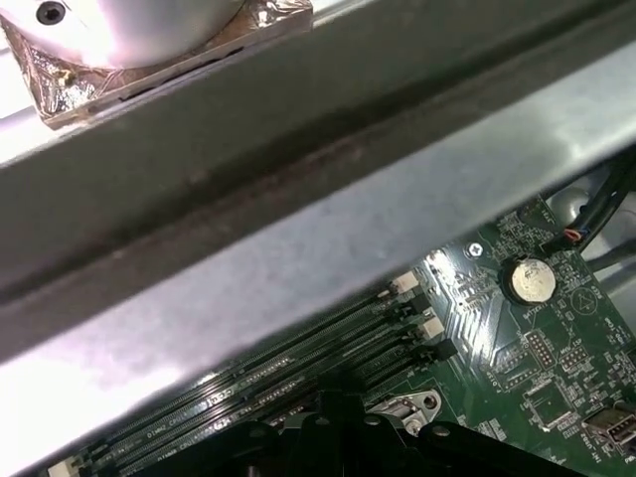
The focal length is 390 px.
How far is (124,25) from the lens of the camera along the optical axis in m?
0.195

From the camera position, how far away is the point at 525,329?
17.6cm

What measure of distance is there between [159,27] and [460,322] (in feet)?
0.683

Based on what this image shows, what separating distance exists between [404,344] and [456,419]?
0.039 meters

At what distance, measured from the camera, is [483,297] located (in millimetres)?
178

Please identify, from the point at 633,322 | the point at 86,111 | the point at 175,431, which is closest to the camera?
the point at 175,431

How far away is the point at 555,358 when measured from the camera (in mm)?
174

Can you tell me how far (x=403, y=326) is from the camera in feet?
0.555

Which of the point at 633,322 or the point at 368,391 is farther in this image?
the point at 633,322

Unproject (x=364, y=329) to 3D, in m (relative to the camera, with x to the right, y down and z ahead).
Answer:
(0.020, 0.038, 0.172)

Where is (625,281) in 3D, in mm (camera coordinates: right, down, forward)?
(156, 19, 197)

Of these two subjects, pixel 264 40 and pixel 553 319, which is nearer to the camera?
pixel 553 319

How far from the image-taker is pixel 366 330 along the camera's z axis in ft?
0.565

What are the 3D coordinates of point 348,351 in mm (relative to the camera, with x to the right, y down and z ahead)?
(13, 47, 171)

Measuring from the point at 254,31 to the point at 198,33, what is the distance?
1.23 inches

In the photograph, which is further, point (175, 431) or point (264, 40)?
point (264, 40)

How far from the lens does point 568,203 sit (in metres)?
0.203

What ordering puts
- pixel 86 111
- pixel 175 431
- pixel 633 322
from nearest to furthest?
1. pixel 175 431
2. pixel 633 322
3. pixel 86 111

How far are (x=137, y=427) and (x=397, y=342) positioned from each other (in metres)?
0.116

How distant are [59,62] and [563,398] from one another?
0.302m

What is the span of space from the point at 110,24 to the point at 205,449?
20.2cm

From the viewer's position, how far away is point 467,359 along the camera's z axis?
17.3 centimetres

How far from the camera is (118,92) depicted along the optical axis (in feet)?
0.695
